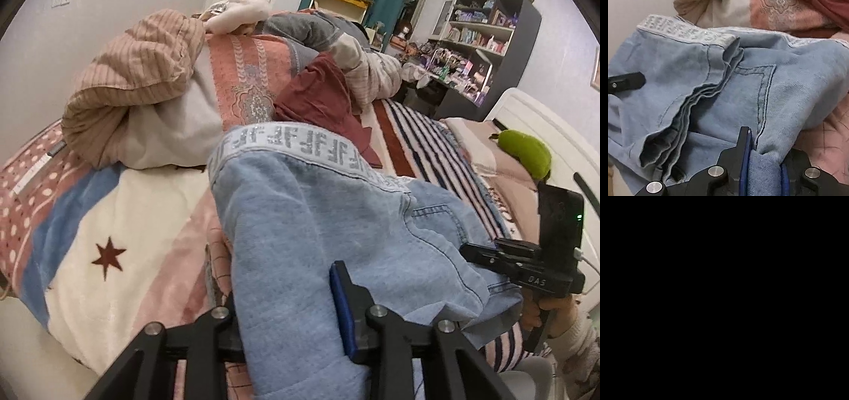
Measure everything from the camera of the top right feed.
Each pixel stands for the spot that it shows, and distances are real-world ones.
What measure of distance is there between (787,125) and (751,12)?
14.47 inches

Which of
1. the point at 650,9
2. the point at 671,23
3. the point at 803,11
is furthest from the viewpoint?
the point at 650,9

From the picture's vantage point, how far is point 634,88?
0.204 m

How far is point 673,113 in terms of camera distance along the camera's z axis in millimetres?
150

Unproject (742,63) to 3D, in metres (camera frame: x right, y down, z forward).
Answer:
(0.012, -0.029, 0.169)

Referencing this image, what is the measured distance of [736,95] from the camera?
0.142m

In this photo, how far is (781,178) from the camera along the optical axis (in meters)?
0.083

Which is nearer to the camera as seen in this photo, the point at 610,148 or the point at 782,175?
the point at 782,175

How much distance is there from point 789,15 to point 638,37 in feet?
0.942

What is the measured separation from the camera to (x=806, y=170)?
77 millimetres

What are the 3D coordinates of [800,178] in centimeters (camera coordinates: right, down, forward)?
(2.9, 3.5, 7.6)

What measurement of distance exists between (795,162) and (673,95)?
12.2 cm

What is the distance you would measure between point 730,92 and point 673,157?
65mm

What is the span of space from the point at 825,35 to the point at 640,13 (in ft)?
5.846

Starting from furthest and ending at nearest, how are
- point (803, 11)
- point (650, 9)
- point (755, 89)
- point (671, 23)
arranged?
point (650, 9)
point (803, 11)
point (671, 23)
point (755, 89)

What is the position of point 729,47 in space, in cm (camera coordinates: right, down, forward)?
(0.0, -4.4, 17.5)

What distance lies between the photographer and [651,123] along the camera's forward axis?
15.3 cm

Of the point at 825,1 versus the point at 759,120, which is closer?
the point at 759,120

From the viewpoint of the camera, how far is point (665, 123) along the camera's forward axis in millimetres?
144

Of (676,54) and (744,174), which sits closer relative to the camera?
(744,174)

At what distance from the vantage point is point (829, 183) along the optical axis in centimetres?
6.7

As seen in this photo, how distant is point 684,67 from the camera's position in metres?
0.185

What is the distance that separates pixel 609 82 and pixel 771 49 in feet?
0.579
